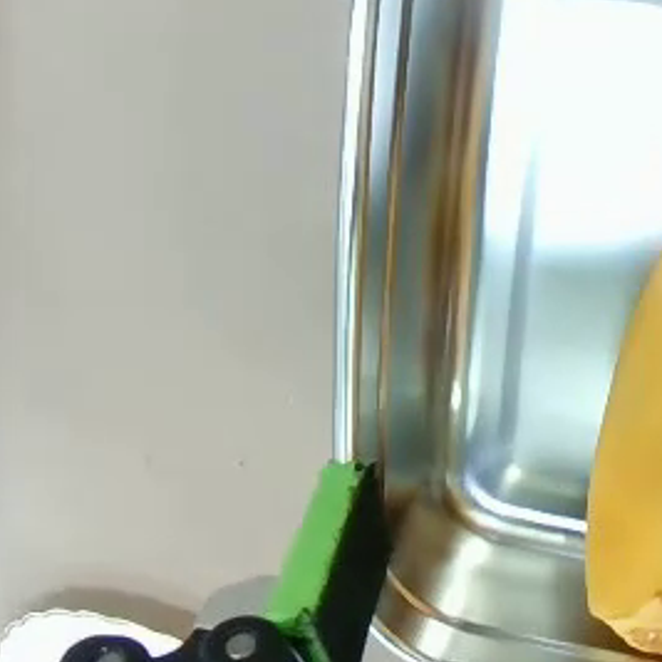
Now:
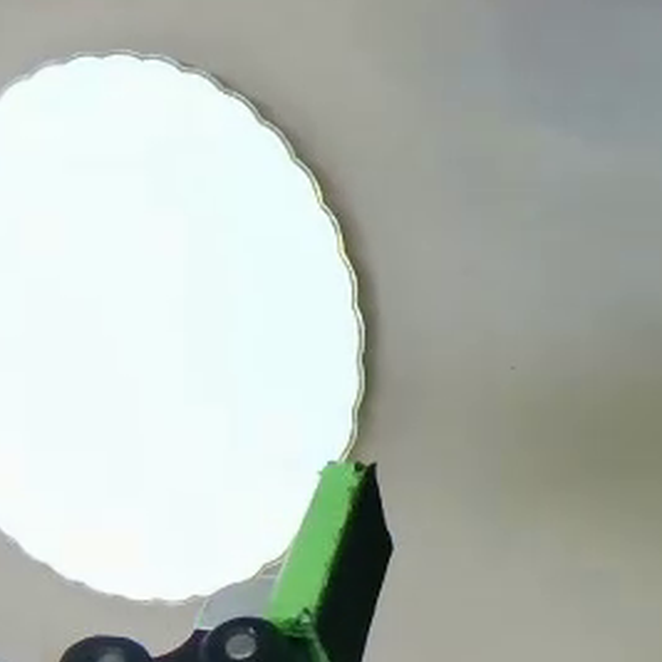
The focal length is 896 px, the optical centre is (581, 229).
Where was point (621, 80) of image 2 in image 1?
out of view
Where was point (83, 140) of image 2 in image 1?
out of view
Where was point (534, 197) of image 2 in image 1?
out of view
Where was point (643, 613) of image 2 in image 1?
out of view
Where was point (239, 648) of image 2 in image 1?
on the gripper
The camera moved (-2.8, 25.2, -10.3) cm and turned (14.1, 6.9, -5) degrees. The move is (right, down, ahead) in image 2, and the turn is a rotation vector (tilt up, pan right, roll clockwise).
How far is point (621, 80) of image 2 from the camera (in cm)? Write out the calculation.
Same point in image 1: out of view, so can't triangulate
Depth by eye ≈ 31.9 cm
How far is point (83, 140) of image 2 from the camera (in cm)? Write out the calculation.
Same point in image 1: out of view, so can't triangulate
Depth by eye ≈ 31.9 cm
